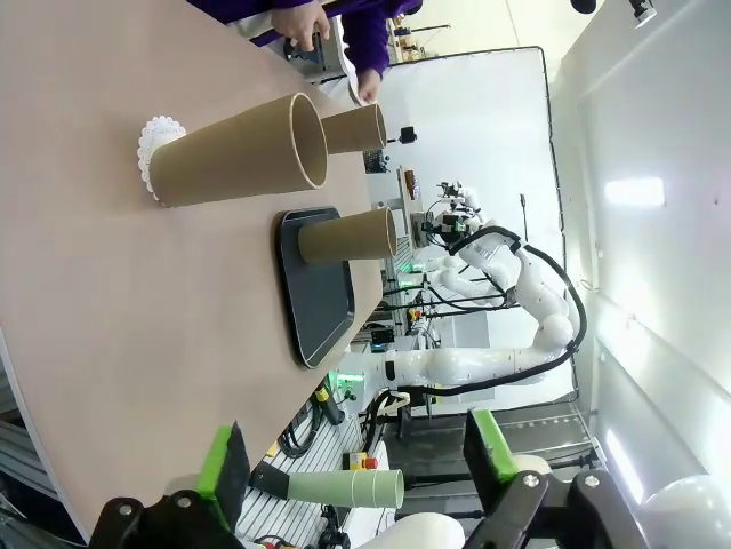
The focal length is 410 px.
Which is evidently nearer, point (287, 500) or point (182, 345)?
point (182, 345)

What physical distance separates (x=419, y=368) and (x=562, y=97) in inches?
151.39

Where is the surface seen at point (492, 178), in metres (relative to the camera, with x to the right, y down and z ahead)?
(1.326, -1.030, 3.844)

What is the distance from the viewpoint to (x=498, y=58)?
349.4cm

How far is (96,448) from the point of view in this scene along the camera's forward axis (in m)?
0.259

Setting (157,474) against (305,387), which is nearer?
(157,474)

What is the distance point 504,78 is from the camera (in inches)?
139.84

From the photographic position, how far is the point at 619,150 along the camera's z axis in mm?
3068

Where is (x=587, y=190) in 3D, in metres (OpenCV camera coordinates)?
(2.408, -0.979, 3.819)

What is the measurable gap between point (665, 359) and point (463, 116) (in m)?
2.839

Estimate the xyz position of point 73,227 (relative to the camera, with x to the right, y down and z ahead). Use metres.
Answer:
(-0.218, -0.044, 0.264)

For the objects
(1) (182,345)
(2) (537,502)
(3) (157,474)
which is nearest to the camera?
(2) (537,502)

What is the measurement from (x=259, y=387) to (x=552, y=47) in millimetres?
4468

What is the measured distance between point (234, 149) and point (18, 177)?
0.175 m

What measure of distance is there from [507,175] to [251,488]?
12.517 feet

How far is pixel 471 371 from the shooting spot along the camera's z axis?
1.089m

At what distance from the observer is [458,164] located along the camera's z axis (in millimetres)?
3854

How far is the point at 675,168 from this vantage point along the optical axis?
7.443 feet

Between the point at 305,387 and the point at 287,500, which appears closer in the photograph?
the point at 305,387

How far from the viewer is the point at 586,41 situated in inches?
128.00

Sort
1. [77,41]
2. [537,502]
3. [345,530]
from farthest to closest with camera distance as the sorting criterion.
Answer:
[345,530] → [77,41] → [537,502]

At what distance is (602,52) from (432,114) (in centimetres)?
184.4

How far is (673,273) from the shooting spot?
95.55 inches
